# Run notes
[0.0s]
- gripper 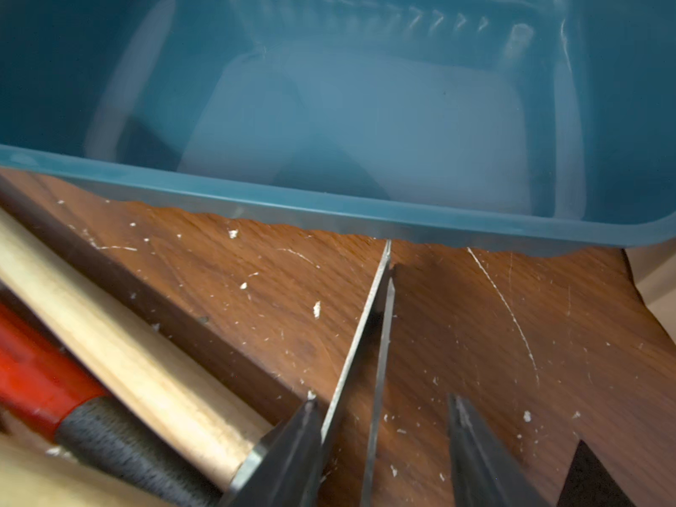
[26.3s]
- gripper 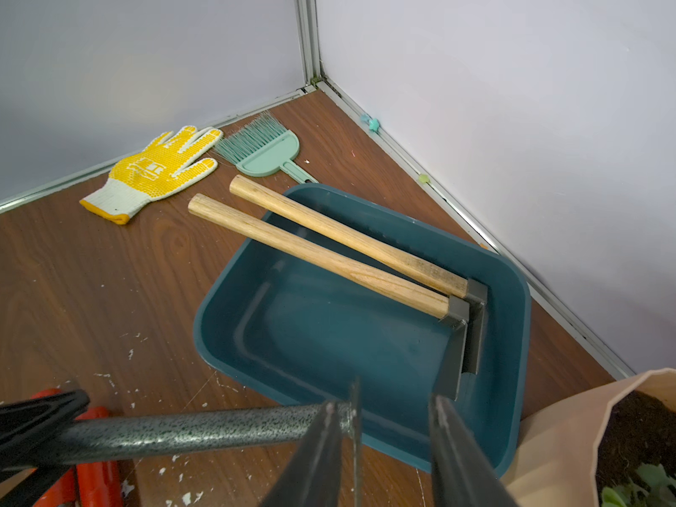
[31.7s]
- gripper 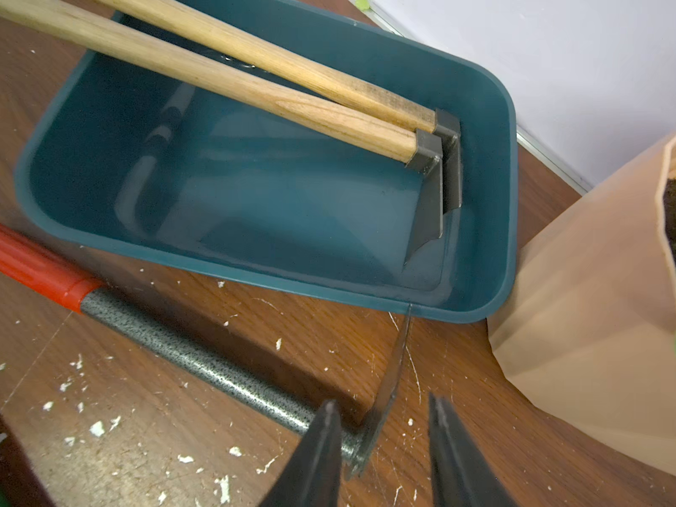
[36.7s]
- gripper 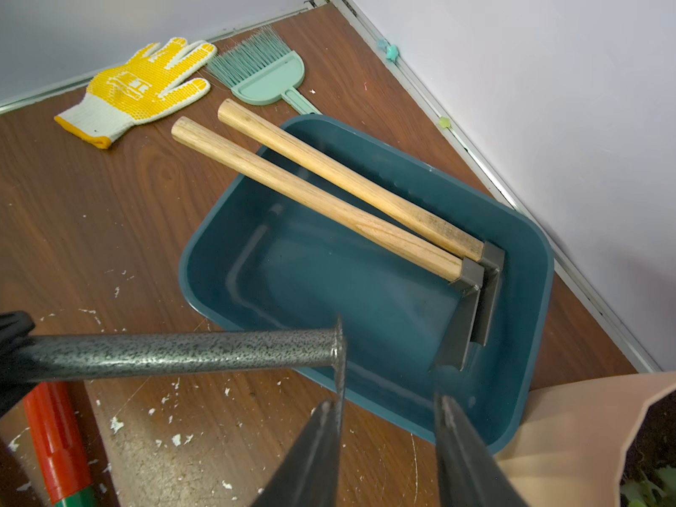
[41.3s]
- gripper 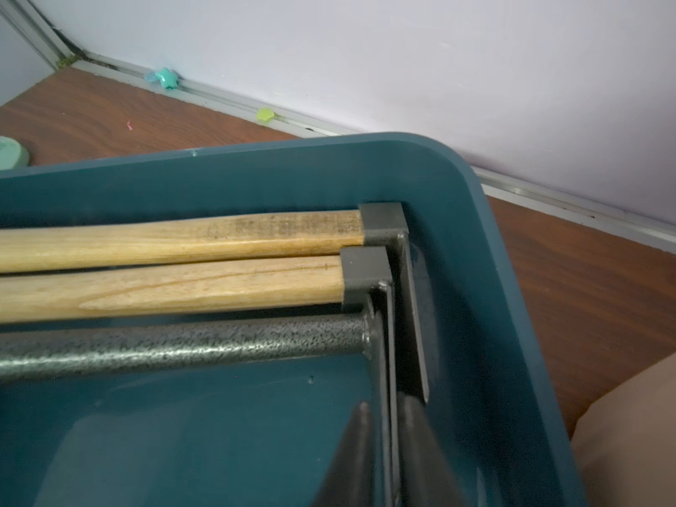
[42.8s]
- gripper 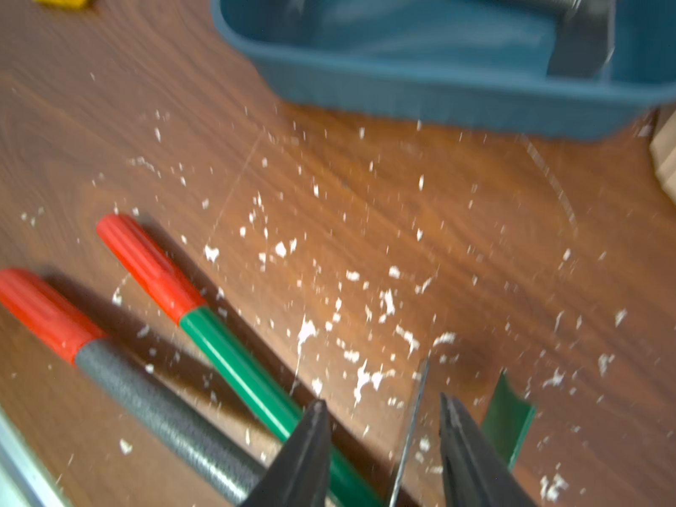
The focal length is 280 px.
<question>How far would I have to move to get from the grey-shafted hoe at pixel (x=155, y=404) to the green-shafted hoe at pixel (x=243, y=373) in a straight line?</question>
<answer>Best guess: 53 millimeters.</answer>
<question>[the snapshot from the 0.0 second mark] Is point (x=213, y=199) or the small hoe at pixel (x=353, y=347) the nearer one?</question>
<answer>Point (x=213, y=199) is closer to the camera.</answer>
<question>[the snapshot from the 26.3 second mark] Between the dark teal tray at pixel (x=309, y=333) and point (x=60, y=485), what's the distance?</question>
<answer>255 millimeters or so.</answer>
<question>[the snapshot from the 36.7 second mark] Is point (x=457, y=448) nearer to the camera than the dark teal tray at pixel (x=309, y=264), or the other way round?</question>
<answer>I'd say point (x=457, y=448).</answer>
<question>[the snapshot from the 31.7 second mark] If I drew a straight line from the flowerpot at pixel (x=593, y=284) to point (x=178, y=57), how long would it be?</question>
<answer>Approximately 315 millimeters.</answer>
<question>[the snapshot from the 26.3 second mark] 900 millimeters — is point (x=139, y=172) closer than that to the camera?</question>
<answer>Yes</answer>
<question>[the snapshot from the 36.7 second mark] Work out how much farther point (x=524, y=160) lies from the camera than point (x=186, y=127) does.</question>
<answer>Roughly 54 millimeters.</answer>
